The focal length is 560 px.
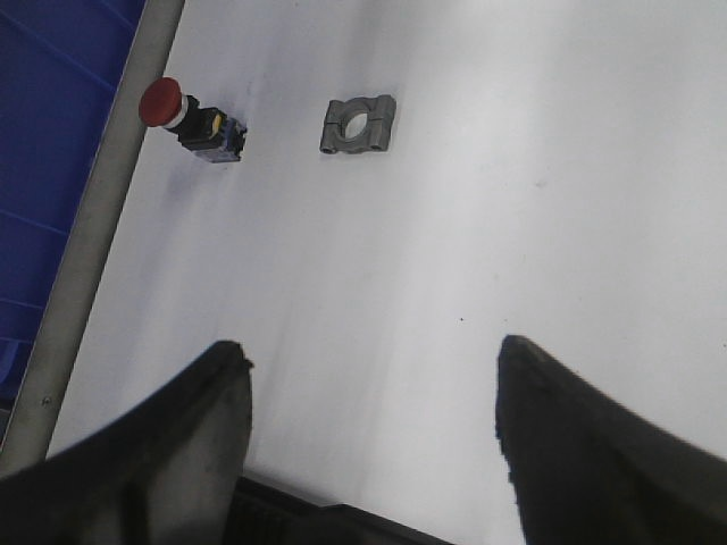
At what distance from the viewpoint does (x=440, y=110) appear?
14.05 inches

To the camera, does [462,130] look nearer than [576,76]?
No

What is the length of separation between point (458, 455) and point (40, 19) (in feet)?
1.383

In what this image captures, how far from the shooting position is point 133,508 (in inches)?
2.55

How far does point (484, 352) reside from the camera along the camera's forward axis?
0.983 feet

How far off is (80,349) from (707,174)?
1.504 feet

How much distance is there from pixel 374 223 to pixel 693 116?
18.2cm

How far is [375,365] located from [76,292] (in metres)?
0.279

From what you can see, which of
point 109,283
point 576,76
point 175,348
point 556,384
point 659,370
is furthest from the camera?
point 109,283

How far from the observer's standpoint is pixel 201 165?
456 millimetres

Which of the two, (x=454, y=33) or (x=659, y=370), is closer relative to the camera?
(x=659, y=370)

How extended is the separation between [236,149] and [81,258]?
0.162 m

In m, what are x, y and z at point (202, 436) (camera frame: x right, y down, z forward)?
(-0.026, 0.030, 0.090)

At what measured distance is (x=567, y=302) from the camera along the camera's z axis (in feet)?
0.936

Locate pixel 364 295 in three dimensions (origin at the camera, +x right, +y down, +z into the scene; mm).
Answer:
(0, 29, 347)

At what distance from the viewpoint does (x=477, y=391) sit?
0.972 ft

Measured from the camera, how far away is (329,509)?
1.014 ft

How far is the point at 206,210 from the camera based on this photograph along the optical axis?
438 millimetres

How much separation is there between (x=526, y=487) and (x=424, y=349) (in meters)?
0.219

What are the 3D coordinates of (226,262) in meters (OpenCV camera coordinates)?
(-0.101, 0.010, 0.412)

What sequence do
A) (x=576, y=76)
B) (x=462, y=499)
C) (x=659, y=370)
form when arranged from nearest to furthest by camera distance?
(x=659, y=370) → (x=462, y=499) → (x=576, y=76)

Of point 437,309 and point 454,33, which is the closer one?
point 437,309

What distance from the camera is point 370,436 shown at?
1.047ft
